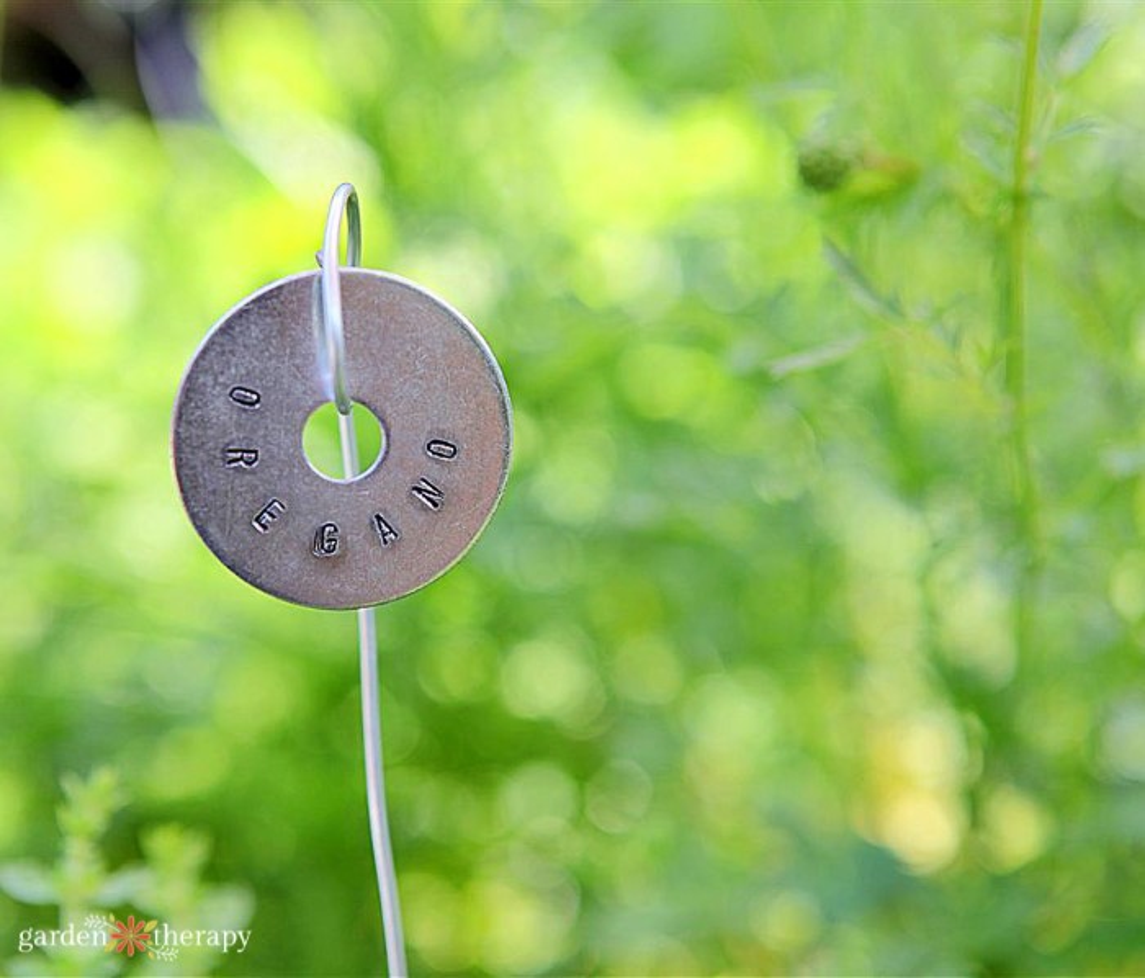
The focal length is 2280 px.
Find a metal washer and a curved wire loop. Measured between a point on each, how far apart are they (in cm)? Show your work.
Metal washer: at (375, 504), depth ≈ 26.2 cm
Curved wire loop: at (334, 290), depth ≈ 24.8 cm
Offset in the image plane ≈ 2.4 cm
Depth offset = 26.2 − 24.8 = 1.4 cm
Straight-line distance = √(offset in the image plane² + depth offset²) = √(2.4² + 1.4²) = 2.8 cm
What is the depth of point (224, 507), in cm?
26.0
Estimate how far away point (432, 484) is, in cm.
26.1
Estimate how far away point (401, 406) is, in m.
0.261
